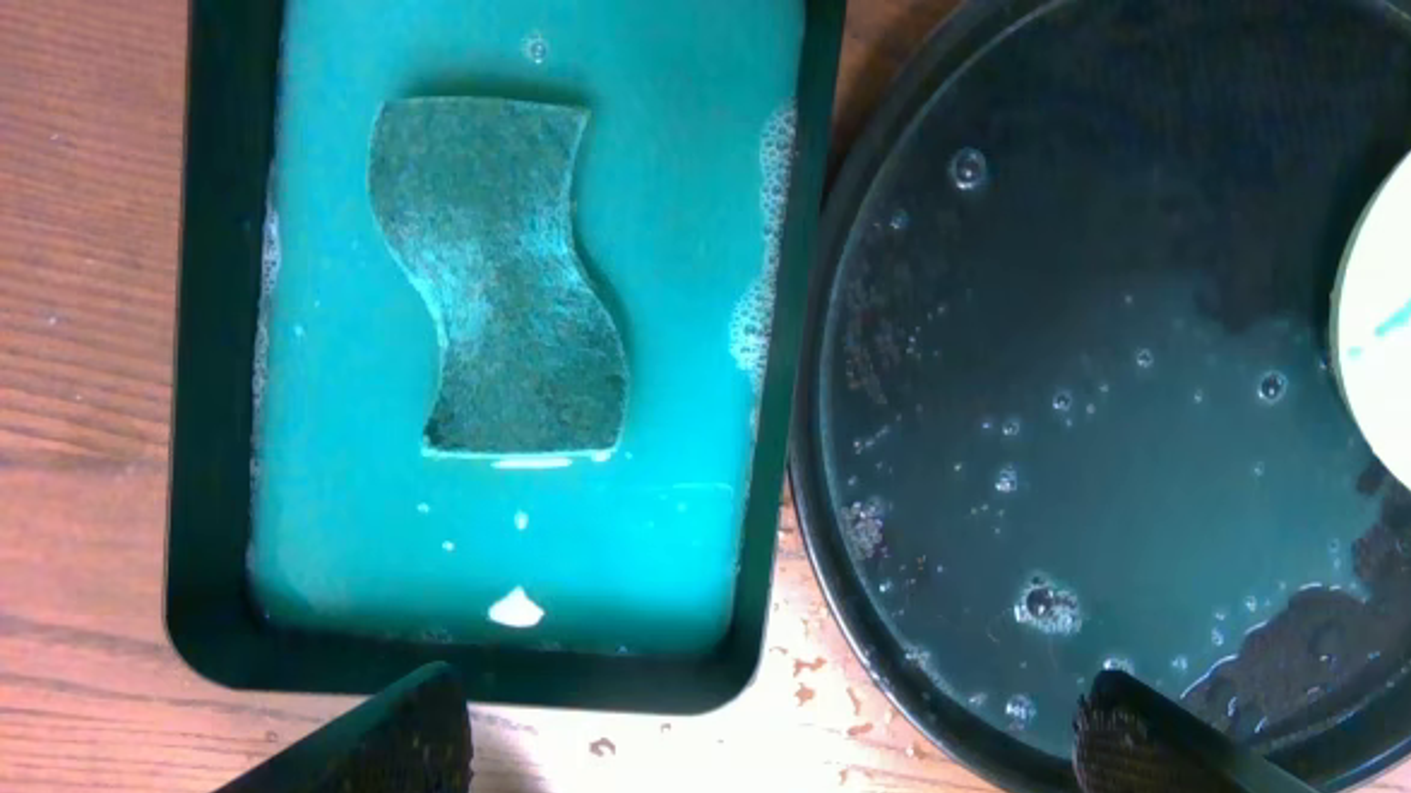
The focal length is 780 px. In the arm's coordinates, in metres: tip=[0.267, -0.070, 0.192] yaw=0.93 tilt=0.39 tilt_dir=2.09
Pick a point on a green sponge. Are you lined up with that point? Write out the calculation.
Green sponge: at (472, 157)
Where the gripper would land: (686, 470)
Error right in the image ≈ -0.072 m
Error up in the image ≈ 0.106 m
Image right, in the arm's axes = (cos(yaw), sin(yaw)) = (cos(0.93), sin(0.93)) = (0.598, 0.802)
Image up, in the arm's axes = (-sin(yaw), cos(yaw)) = (-0.802, 0.598)
Move = error right · image right + error up · image up = -0.072 · (0.598, 0.802) + 0.106 · (-0.802, 0.598) = (-0.128, 0.006) m
Target = tip + move = (0.267, -0.070) + (-0.128, 0.006) = (0.139, -0.064) m
Distance to move = √((-0.128)² + 0.006²) = 0.128 m
Lined up (within 0.02 m)? 0.128 ≥ 0.02, so no
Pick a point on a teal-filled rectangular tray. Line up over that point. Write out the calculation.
Teal-filled rectangular tray: at (265, 657)
Where the gripper would land: (686, 470)
Error right in the image ≈ -0.143 m
Error up in the image ≈ -0.062 m
Image right, in the arm's axes = (cos(yaw), sin(yaw)) = (cos(0.93), sin(0.93)) = (0.598, 0.802)
Image up, in the arm's axes = (-sin(yaw), cos(yaw)) = (-0.802, 0.598)
Move = error right · image right + error up · image up = -0.143 · (0.598, 0.802) + (-0.062) · (-0.802, 0.598) = (-0.036, -0.152) m
Target = tip + move = (0.267, -0.070) + (-0.036, -0.152) = (0.231, -0.222) m
Distance to move = √((-0.036)² + (-0.152)²) = 0.156 m
Lined up before moving (within 0.02 m)? 0.156 ≥ 0.02, so no
